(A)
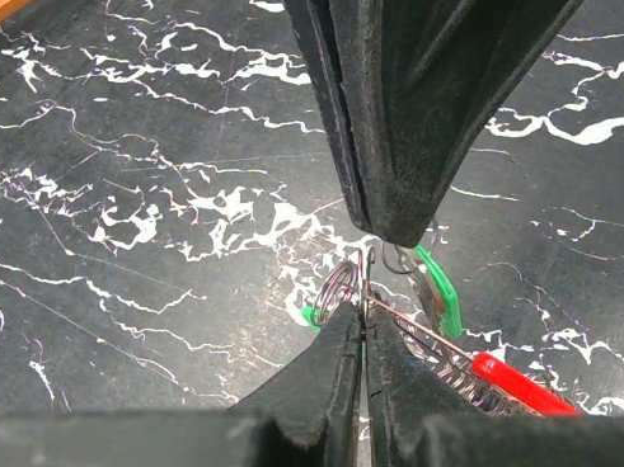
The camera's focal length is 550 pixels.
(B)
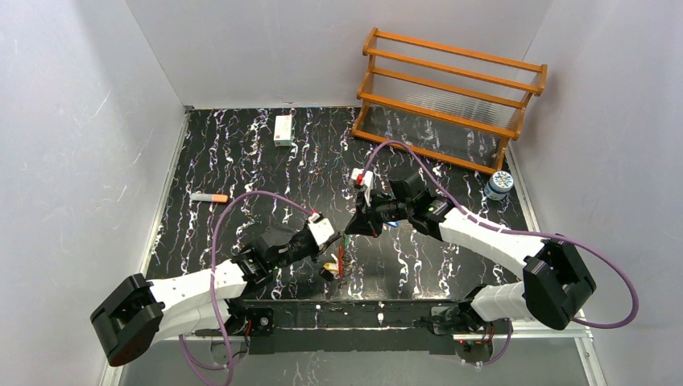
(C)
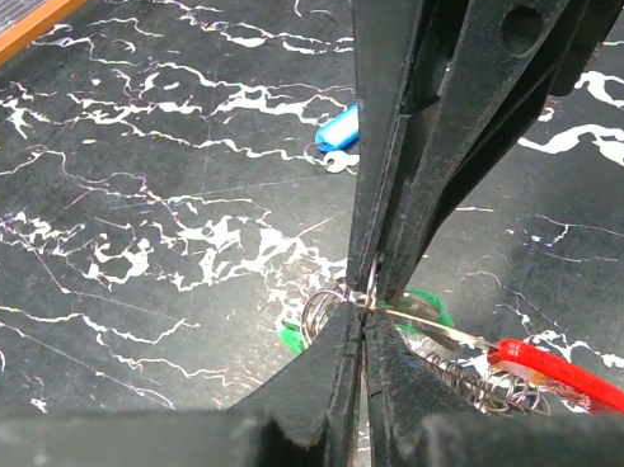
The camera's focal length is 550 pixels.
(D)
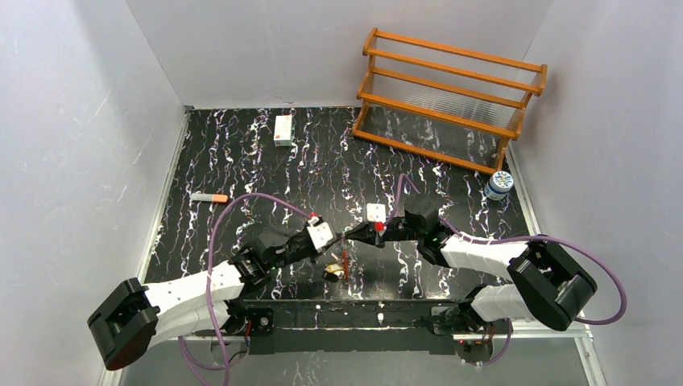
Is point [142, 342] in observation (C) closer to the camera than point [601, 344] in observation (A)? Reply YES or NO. NO.
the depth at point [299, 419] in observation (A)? About 2.8 inches.
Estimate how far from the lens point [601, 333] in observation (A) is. About 9.2 inches.
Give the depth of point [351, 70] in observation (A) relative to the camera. About 3.9 inches.
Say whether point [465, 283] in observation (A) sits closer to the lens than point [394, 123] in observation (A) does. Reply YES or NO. NO.
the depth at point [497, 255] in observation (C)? About 10.7 inches.
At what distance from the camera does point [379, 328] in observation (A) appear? About 4.7 inches.
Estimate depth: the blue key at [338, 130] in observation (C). About 13.2 inches.
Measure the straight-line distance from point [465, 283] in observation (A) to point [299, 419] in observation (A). About 8.0 inches.
